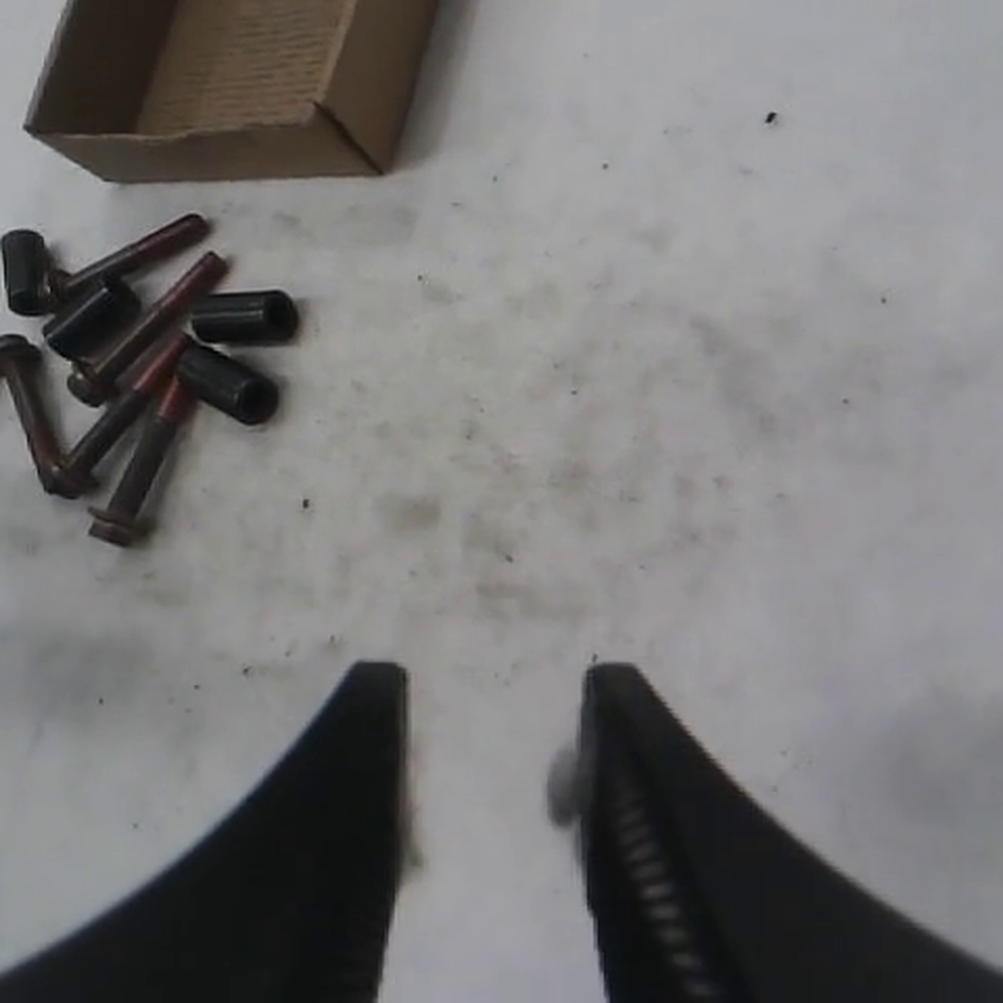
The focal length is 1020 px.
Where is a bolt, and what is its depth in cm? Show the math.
Location: (90, 381)
Edge pixels: (77, 397), (218, 257)
Size in pixels = sqrt((218 - 77)^2 + (397 - 257)^2) = 199 px
Real size: about 7.3 cm
Distance = focal length * real size / size in pixels = 1020 * 7.3 / 199 = 37.4 cm
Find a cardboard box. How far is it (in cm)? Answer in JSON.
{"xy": [155, 88], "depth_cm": 43.0}
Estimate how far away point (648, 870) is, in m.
0.08
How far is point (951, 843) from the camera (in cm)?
21.7
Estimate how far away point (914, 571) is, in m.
0.24
